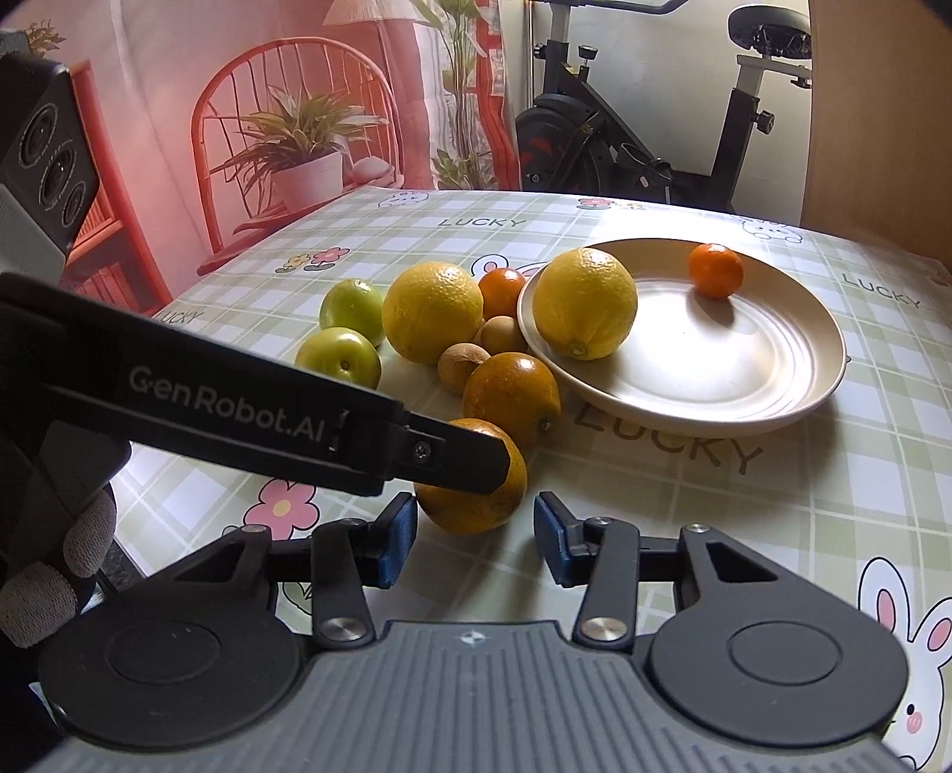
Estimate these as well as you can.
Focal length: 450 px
> Estimate the distance between the camera and the fruit @ column 586, row 296. Tell me briefly.
Around 200 mm.
> Quick check: width of the large yellow citrus @ column 434, row 301? Tell me briefly.
I'd say 57 mm.
> Jaw opening for the fruit @ column 586, row 296? Tell me briefly.
52 mm wide.
> distance camera the exercise bike @ column 576, row 146
Tell me briefly.
Close to 1044 mm.
> Is the plate @ column 742, row 366 or the orange @ column 715, row 269 the nearer one? Tell me briefly.
That would be the plate.
